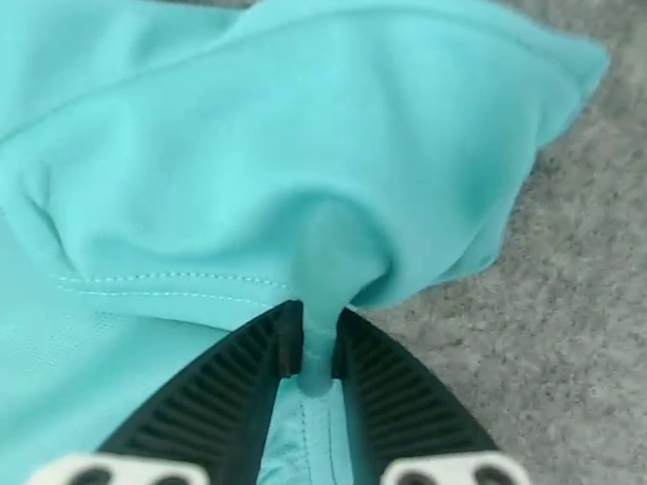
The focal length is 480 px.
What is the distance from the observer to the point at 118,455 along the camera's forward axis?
7.7 cm

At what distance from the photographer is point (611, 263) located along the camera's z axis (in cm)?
14.3

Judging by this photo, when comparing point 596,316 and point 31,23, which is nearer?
point 31,23

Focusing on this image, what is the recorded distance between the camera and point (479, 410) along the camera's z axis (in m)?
0.160

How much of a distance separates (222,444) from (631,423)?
14.9cm

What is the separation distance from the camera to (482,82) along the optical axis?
0.117m

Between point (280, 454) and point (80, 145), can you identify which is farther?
point (280, 454)

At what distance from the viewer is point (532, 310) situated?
0.485ft

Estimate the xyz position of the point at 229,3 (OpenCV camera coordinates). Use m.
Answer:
(-0.023, -0.059, 0.119)

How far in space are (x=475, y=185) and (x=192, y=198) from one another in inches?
3.00

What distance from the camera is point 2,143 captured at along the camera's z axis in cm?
12.8

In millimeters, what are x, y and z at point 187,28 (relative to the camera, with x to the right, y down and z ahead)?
(-34, -53, 119)

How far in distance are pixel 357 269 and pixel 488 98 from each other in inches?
2.20

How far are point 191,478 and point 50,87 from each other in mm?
103

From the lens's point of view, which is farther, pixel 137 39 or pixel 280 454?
pixel 280 454

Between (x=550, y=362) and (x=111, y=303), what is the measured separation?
139 mm

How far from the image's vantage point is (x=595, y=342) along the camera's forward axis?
0.498 feet

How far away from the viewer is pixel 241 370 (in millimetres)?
104

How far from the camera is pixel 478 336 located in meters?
0.151

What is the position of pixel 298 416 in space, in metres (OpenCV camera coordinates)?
(-0.008, 0.054, 0.149)
